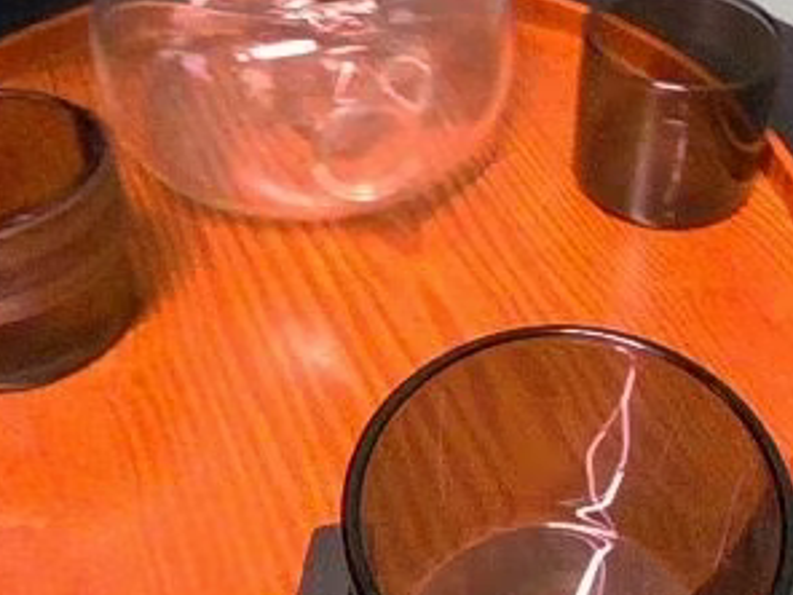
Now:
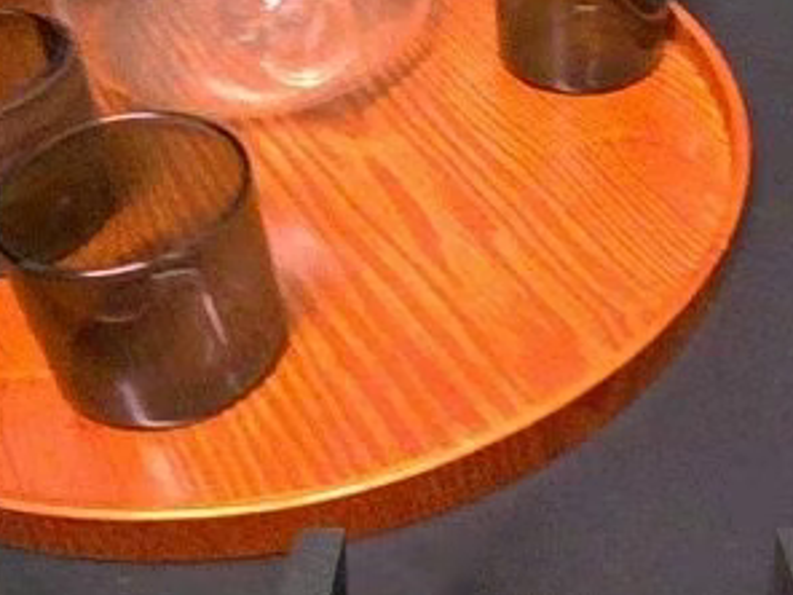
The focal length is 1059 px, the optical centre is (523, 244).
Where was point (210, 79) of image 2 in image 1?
[257, 177]
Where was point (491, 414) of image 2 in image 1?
out of view
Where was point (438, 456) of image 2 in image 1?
out of view
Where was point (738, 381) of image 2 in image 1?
out of view
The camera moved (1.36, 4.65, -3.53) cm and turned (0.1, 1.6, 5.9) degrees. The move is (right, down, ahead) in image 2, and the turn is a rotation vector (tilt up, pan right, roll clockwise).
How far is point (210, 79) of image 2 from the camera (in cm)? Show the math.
Match in image 1: (257, 177)
Lens distortion: small
Without the rotation = (257, 177) rotated by (-0.1, -1.6, -5.9) degrees = (220, 208)
Shift in y = 208 − 79 = 129 px
Pixels from centre = 208 − 244 = -36 px
Depth = (focal length × move down − pixels from centre × move ahead) ÷ shift = (1059 × 4.65 − (-36) × (-3.53)) ÷ 129 = (4924.35 − 127.08) ÷ 129 = 4797.27 ÷ 129 = 37.2 cm
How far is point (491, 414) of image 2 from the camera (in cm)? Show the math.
Match in image 1: out of view, so can't triangulate
Depth by eye ≈ 28.2 cm
